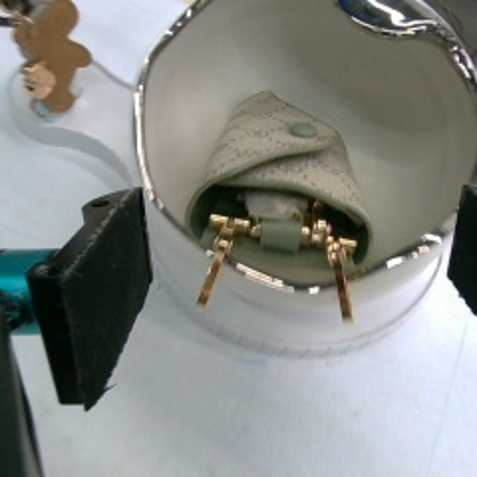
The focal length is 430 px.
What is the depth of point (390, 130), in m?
0.17
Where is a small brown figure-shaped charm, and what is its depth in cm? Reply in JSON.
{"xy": [56, 54], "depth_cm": 19.9}
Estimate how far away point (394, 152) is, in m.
0.17
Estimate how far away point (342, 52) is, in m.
0.17
